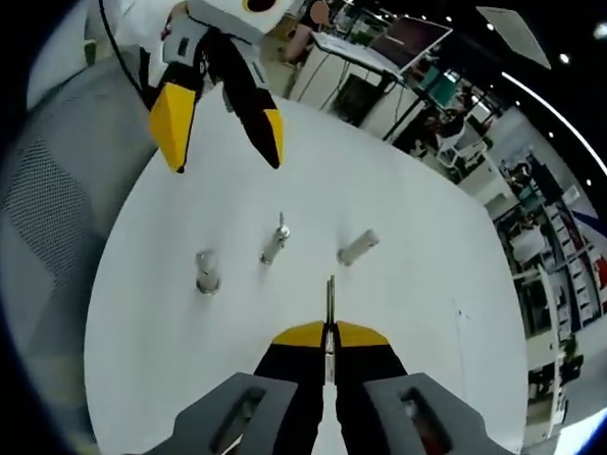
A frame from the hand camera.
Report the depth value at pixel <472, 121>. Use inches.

The depth is 141.4 inches.

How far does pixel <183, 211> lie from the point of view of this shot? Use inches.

9.2 inches, roughly.

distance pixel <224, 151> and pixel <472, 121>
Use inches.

roughly 232.5 inches

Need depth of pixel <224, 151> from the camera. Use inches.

Around 12.2 inches.

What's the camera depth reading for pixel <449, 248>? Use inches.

Depth: 16.6 inches.

